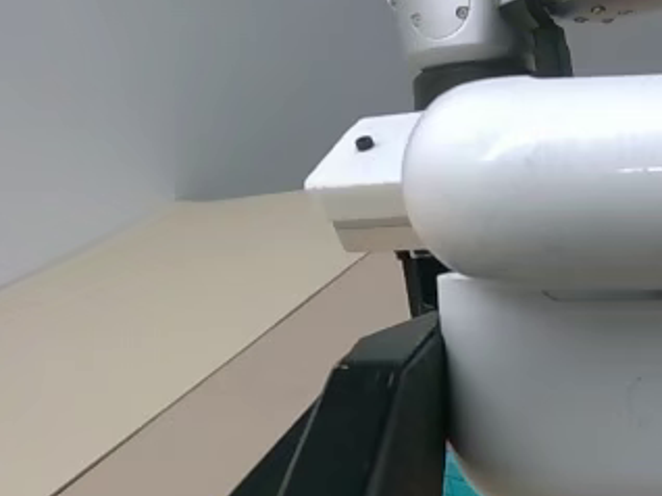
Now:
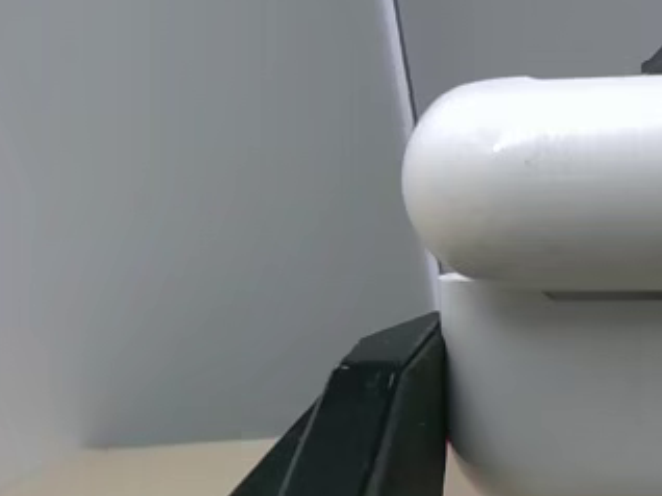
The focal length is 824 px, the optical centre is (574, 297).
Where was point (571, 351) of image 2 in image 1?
moved
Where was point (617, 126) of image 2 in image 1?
moved
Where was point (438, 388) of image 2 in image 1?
on the gripper
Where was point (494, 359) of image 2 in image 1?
moved
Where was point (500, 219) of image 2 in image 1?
moved
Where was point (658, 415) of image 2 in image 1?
moved
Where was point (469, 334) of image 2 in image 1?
moved
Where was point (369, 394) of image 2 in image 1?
on the gripper
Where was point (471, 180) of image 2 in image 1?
moved
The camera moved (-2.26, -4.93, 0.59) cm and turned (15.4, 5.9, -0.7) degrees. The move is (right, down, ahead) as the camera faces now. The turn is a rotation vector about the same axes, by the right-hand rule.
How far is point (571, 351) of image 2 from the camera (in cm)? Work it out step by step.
Same point in image 1: it moved, so can't triangulate
Depth by eye ≈ 9.0 cm
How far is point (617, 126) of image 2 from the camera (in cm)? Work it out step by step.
Same point in image 1: it moved, so can't triangulate
Depth by eye ≈ 7.4 cm
